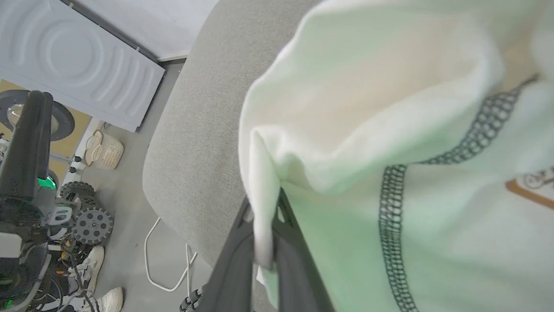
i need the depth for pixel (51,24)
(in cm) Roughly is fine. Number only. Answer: 108
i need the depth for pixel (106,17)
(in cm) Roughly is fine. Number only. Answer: 119
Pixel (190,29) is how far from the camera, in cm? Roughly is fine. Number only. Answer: 106
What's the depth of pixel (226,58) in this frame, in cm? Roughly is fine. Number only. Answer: 38
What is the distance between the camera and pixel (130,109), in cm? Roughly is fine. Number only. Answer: 136
